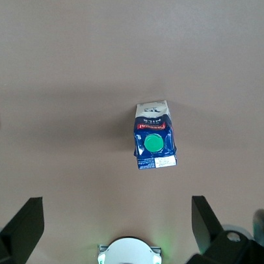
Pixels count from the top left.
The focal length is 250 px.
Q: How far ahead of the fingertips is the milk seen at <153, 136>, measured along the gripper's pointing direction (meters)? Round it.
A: Around 0.28 m to go.
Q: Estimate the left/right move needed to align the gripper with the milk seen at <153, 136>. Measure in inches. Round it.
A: Approximately 2 in to the right.
